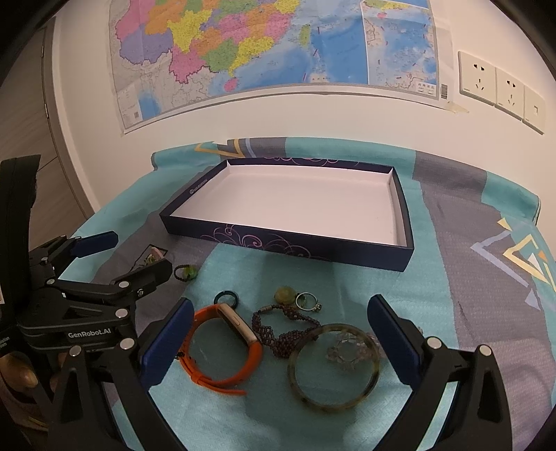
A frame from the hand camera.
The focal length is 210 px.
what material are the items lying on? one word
Fabric
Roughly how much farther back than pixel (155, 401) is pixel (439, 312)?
0.031 m
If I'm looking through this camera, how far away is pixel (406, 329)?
0.072 m
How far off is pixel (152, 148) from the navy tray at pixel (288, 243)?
0.623 m
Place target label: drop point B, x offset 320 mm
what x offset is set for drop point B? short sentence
The x offset for drop point B is 320 mm.
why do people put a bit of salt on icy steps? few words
To melt the ice
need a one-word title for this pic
Jewelry
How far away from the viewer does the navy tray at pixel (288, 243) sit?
0.201 m
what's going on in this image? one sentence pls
A black robotic gripper reaches over a patterned teal and grey cloth with bracelets, rings and an empty navy-edged tray on it, with a map on the wall behind.
